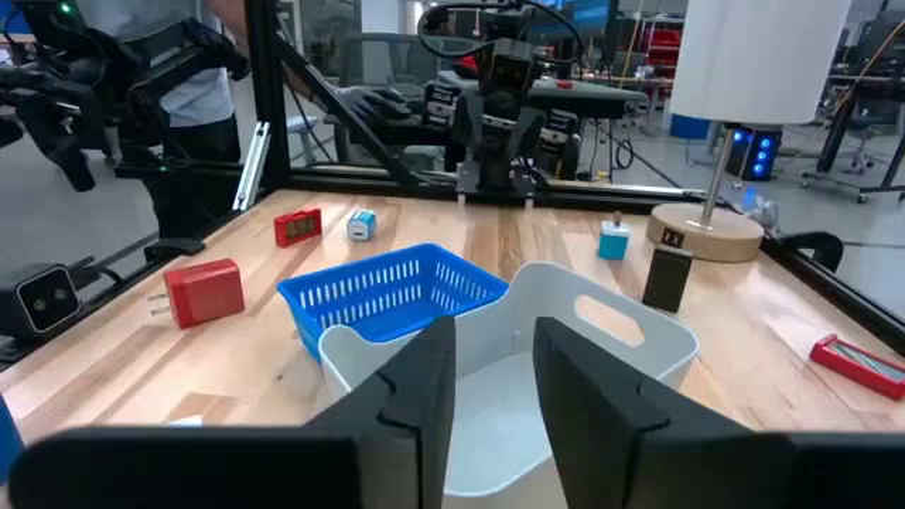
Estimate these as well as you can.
I'm trying to aim at the red charger at (840, 355) — tell me the sideways and up/down shift. Answer in cm.

Right: 31.6 centimetres / down: 15.6 centimetres.

What is the distance between the camera and the red plug-in block at (202, 284) (cm)?

~39.0 centimetres.

Where's the red plug-in block at (202, 284) relative to the claw, left or right?

Left.

Depth of the red charger at (840, 355) from the viewer (cm)?

~38.3 centimetres.

